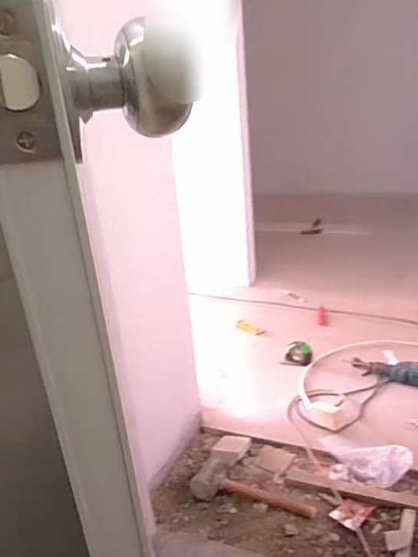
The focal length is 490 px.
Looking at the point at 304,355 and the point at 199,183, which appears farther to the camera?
the point at 199,183

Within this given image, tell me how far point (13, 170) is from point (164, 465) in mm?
1173

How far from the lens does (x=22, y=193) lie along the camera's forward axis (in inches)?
8.36

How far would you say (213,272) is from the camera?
248.1 centimetres

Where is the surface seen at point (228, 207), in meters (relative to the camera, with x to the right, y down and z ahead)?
(0.091, -0.329, 2.361)

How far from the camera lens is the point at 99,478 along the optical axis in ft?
0.90

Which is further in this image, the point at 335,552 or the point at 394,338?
the point at 394,338

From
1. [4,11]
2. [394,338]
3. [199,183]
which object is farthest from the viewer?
[199,183]

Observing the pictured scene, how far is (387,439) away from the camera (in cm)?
136.6

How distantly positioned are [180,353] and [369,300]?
145.8 centimetres

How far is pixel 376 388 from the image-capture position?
5.106 feet

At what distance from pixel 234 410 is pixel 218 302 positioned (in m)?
0.73

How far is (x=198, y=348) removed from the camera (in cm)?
186.9

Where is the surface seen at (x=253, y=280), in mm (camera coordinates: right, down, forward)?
(226, 14, 2482)

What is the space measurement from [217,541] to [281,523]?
159 millimetres

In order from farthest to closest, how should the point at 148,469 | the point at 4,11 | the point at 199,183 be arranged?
the point at 199,183 > the point at 148,469 > the point at 4,11

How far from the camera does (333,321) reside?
2044 mm

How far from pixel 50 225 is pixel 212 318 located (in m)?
1.87

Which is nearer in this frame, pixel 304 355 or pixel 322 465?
pixel 322 465

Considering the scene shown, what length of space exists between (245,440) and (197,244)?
4.205 ft

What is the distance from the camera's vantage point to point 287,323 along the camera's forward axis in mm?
2006

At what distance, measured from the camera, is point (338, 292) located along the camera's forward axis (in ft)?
8.85

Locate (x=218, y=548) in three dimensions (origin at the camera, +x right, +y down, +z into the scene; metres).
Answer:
(0.023, 0.628, 1.098)
